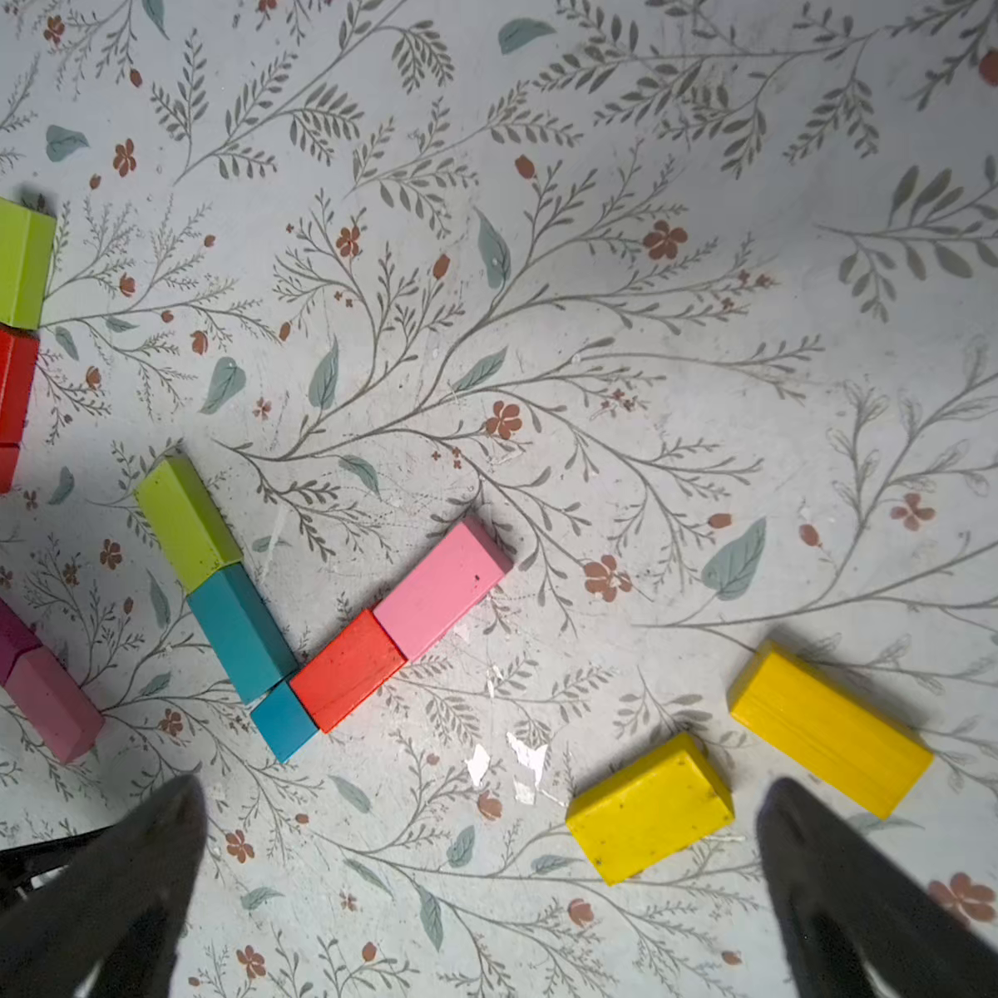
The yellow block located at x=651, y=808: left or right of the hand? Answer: Right
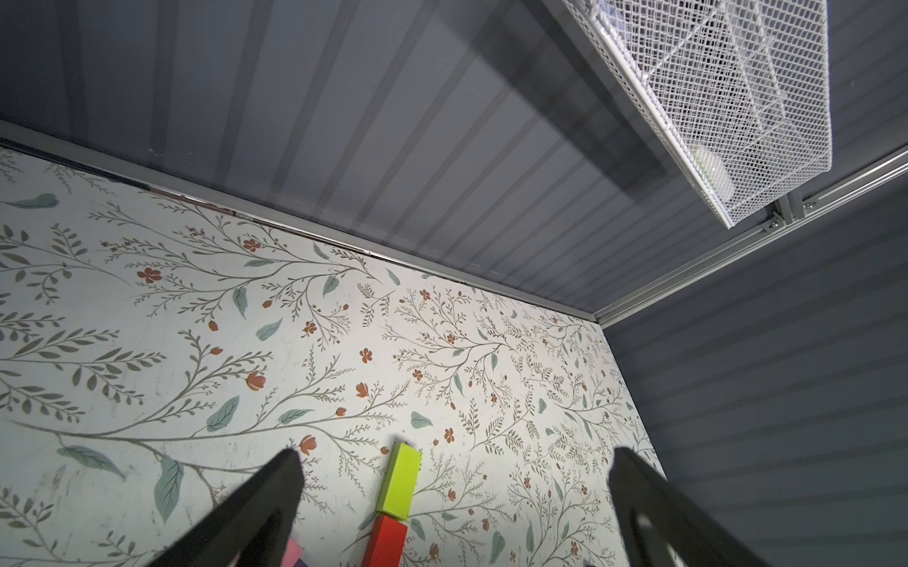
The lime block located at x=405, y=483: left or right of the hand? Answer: Left
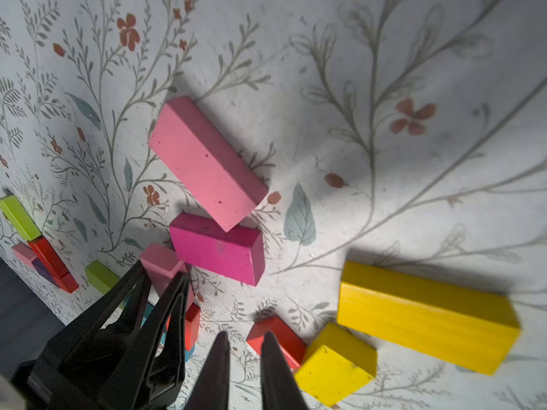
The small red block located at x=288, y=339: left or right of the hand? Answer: Right
